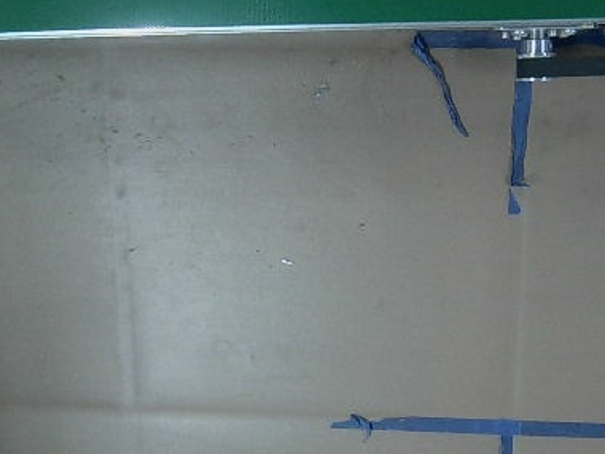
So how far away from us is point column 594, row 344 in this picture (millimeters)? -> ~434mm
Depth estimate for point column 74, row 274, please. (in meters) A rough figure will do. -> ~0.49m
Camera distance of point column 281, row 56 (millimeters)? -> ~438mm
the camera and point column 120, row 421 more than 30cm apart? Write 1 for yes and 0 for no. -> 1
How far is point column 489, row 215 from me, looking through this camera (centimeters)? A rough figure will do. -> ~43cm
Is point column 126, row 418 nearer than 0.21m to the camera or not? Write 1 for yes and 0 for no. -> 0
